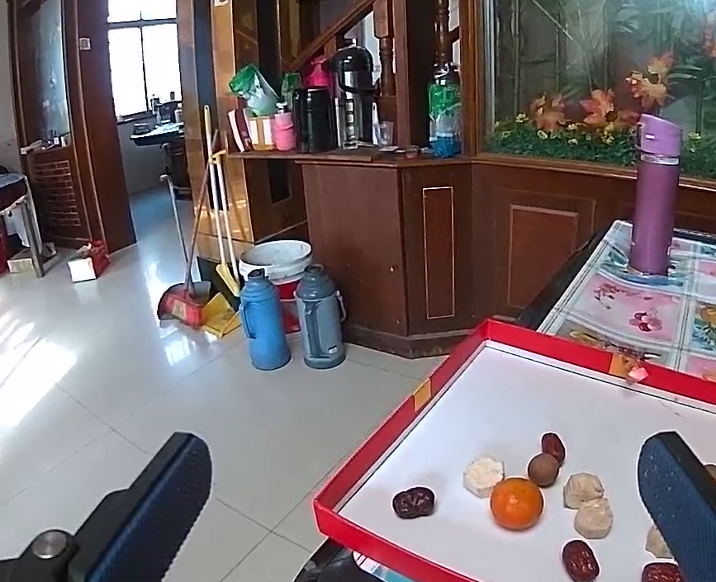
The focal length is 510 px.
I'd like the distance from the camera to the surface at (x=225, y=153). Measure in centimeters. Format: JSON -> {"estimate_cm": 201.7}
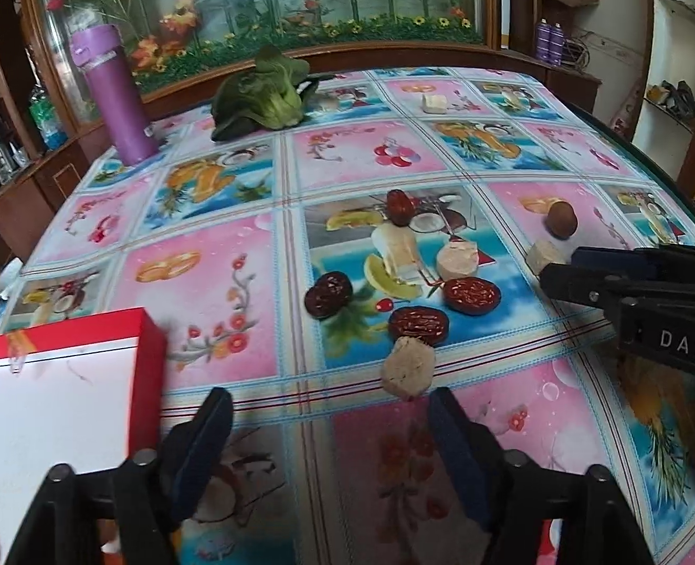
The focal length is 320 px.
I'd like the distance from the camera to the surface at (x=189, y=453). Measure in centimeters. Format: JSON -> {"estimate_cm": 7.0}
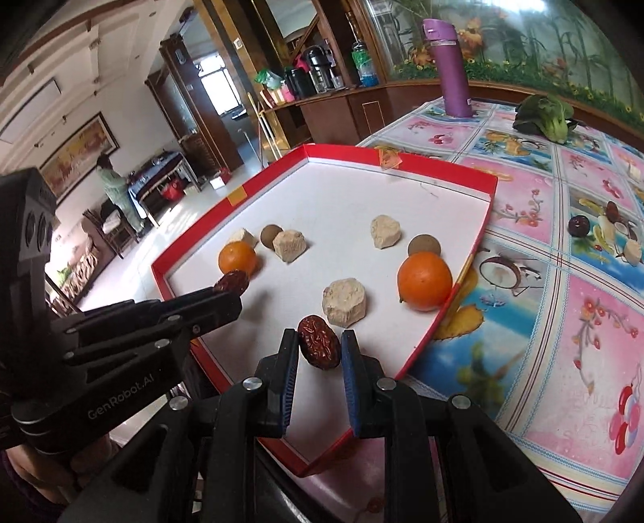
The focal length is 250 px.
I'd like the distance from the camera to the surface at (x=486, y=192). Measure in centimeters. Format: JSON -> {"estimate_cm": 18.4}
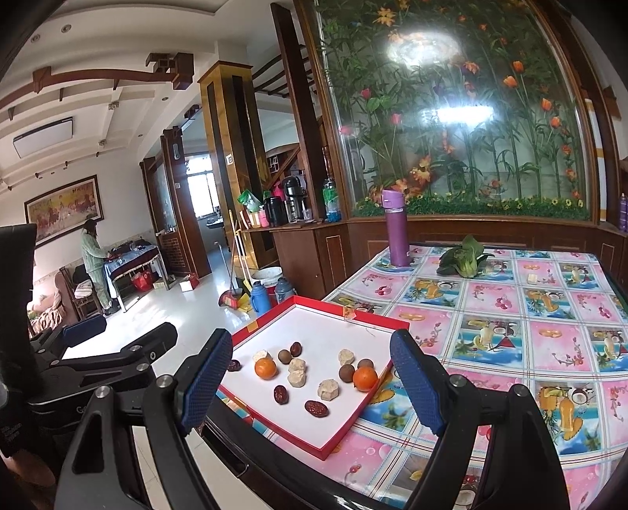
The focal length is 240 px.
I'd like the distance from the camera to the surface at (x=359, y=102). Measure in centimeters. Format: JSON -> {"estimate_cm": 140.1}
